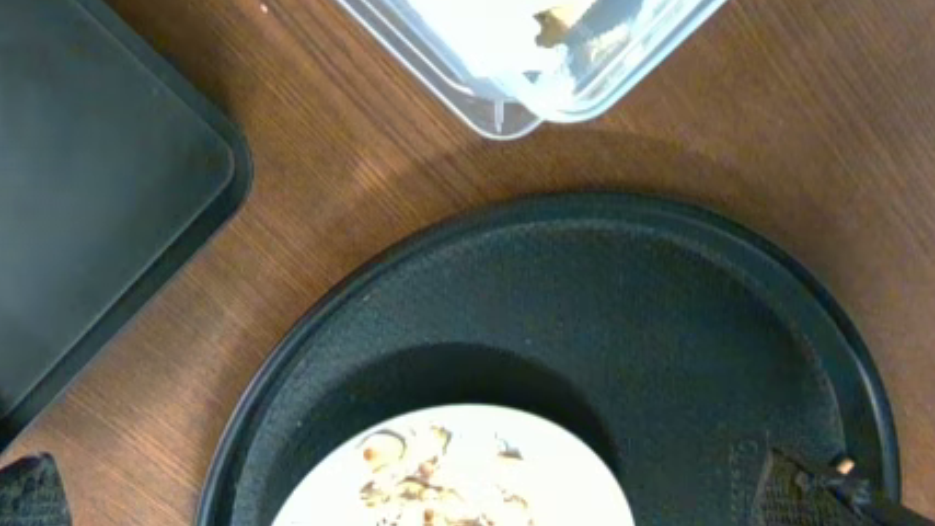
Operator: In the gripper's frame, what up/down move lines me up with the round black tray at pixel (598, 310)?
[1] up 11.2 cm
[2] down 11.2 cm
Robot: 2
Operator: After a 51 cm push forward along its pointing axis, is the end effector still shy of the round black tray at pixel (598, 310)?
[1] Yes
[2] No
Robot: 2
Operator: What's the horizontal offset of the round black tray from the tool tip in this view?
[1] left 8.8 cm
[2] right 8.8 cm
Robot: 2
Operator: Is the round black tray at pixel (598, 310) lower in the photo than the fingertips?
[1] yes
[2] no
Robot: 2
